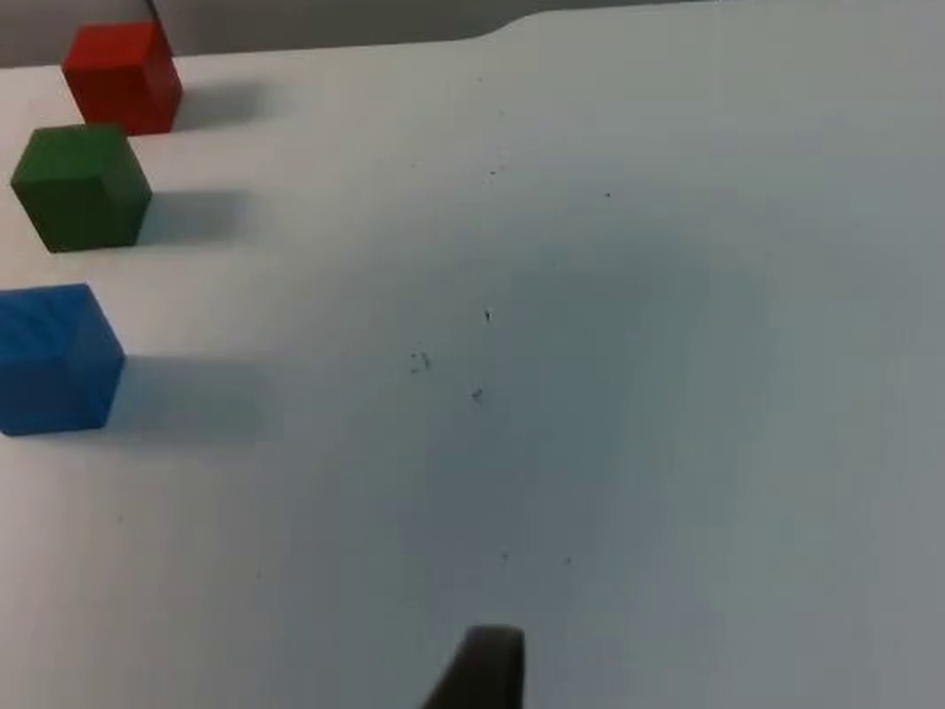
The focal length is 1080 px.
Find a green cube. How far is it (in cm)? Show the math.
Pixel: (80, 186)
Edges: (74, 126), (87, 248)
Size in pixels = √((87 − 74)² + (248 − 126)²) = 123 px
Actual size ≈ 6.7 cm
Distance = focal length × actual size / size in pixels = 1080 × 6.7 / 123 = 58.8 cm
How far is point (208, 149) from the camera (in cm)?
66.9
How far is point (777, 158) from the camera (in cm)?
62.5
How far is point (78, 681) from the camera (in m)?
0.435
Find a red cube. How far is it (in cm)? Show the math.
Pixel: (123, 75)
Edges: (68, 83), (178, 76)
Size in pixels = √((178 − 68)² + (83 − 76)²) = 110 px
Actual size ≈ 6.6 cm
Distance = focal length × actual size / size in pixels = 1080 × 6.6 / 110 = 64.8 cm
